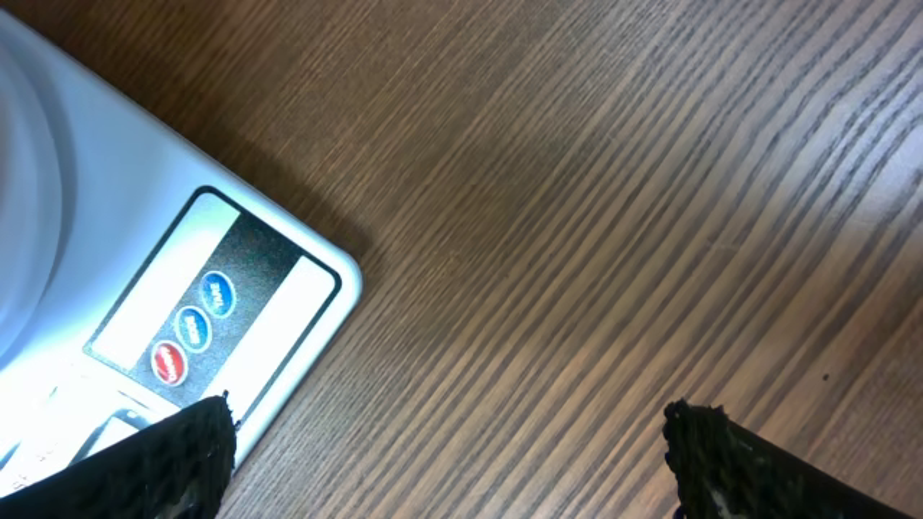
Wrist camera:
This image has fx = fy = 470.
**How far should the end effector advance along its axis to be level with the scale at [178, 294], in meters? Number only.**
0.060

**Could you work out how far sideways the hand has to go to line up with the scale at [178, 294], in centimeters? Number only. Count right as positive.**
-9.2

